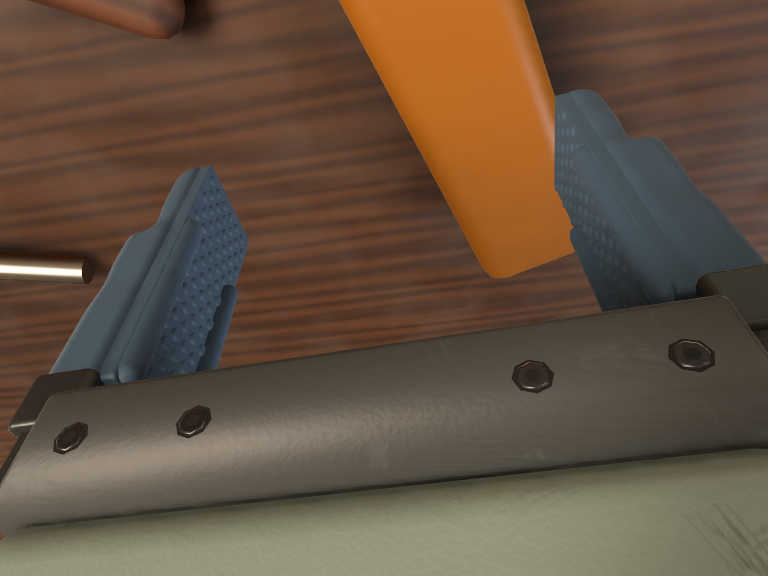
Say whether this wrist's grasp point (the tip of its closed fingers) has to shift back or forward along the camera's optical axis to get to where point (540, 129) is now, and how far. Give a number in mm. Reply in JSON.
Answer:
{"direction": "forward", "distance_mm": 46}

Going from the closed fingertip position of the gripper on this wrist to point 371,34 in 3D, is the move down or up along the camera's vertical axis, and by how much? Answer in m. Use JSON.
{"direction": "up", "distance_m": 0.052}

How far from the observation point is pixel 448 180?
21.1cm

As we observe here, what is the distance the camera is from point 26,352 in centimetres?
36.3

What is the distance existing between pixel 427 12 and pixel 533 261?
0.389 feet

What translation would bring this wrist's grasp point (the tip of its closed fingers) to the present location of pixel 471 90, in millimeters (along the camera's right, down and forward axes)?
(31, -38, 35)

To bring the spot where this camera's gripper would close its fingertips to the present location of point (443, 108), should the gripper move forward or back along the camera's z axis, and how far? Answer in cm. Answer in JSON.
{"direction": "forward", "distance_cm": 4.0}

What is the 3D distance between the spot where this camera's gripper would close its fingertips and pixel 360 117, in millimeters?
111

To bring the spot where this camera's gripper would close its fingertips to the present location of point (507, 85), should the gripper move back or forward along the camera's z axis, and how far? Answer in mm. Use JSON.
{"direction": "forward", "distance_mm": 34}

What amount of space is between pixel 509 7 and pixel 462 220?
0.085 m

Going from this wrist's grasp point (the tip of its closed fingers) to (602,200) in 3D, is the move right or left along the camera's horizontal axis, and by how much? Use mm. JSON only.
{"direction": "right", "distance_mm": 42}

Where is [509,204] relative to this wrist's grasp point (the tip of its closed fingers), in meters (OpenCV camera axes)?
(0.052, -0.002, 0.068)

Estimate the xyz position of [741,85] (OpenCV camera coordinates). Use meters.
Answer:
(0.166, -0.094, 0.240)

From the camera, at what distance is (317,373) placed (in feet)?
0.226

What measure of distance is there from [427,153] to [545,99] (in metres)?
0.047

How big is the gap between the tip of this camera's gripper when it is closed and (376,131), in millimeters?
113

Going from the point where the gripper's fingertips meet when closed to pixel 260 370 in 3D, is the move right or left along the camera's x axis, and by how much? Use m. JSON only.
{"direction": "left", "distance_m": 0.018}

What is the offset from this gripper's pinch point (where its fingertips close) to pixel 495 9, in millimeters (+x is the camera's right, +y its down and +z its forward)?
(35, -57, 18)

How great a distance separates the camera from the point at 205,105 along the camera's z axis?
244 millimetres

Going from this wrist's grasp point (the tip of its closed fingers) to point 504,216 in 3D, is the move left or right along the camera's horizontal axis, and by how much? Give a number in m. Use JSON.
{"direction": "right", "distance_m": 0.051}
